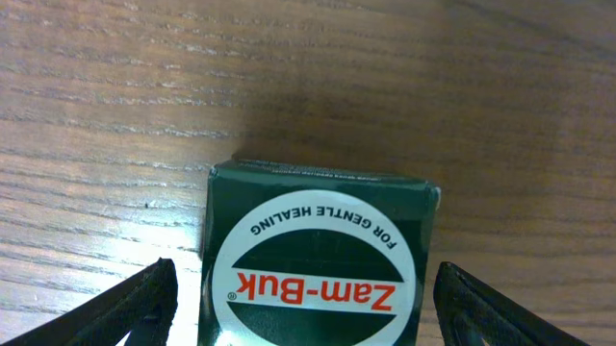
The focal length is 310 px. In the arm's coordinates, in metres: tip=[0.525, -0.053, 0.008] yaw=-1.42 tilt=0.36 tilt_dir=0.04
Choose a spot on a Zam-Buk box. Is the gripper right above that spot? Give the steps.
Zam-Buk box: pixel (318, 259)
Where the gripper would land: (304, 286)
Error right in the image ≈ 0.003 m
Error up in the image ≈ 0.013 m
Image right, in the arm's axes = (cos(yaw), sin(yaw)) = (cos(-1.42), sin(-1.42)) = (0.150, -0.989)
Image up, in the arm's axes = (-sin(yaw), cos(yaw)) = (0.989, 0.150)
Move = error right * image right + error up * image up = 0.003 * (0.150, -0.989) + 0.013 * (0.989, 0.150) = (0.013, -0.001) m
New position = tip + move = (0.525, -0.053) + (0.013, -0.001) = (0.538, -0.054) m
Length of the move = sqrt(0.013^2 + (-0.001)^2) = 0.013 m
Lined up (within 0.02 m)? 0.013 < 0.02, so yes
